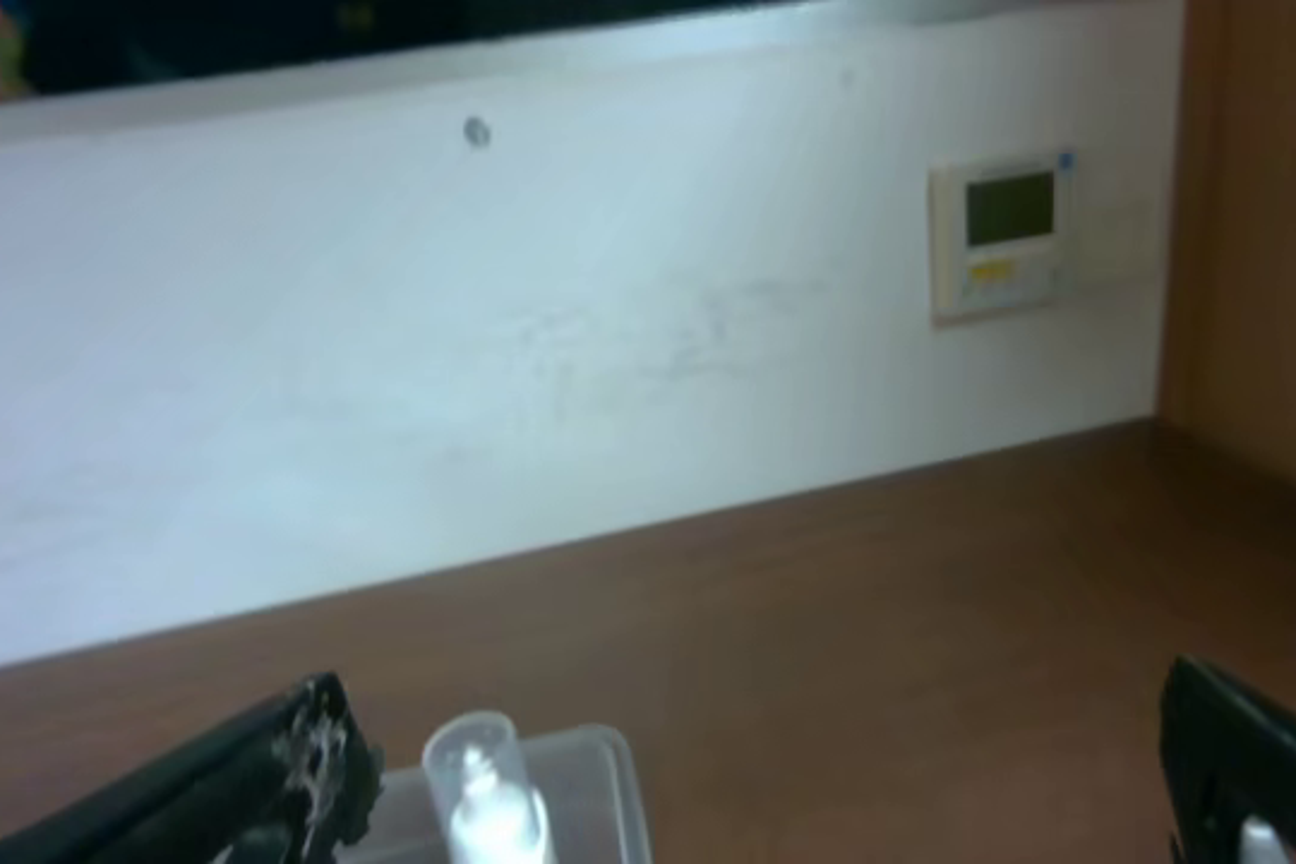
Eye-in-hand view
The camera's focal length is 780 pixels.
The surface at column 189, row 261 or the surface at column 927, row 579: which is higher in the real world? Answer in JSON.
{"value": "surface at column 189, row 261"}

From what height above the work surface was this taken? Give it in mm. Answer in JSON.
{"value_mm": 324}

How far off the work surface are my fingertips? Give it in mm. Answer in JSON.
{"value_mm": 256}

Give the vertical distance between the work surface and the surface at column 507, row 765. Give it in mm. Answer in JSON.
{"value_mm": 137}

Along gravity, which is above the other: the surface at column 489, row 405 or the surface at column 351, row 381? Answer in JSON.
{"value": "surface at column 351, row 381"}

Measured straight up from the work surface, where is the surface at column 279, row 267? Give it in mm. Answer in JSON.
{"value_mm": 261}

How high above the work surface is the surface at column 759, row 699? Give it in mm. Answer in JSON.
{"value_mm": 0}

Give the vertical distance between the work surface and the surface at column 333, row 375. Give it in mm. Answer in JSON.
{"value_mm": 176}

